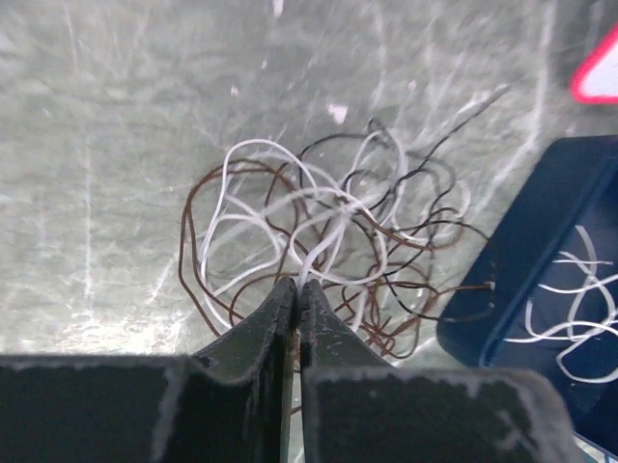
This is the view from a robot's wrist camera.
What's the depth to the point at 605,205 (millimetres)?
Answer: About 317 millimetres from the camera.
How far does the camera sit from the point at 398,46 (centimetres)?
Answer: Depth: 26.0 centimetres.
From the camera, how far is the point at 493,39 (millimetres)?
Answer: I'd estimate 274 millimetres.
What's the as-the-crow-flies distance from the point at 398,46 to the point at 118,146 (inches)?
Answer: 7.0 inches
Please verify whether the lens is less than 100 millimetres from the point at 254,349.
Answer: yep
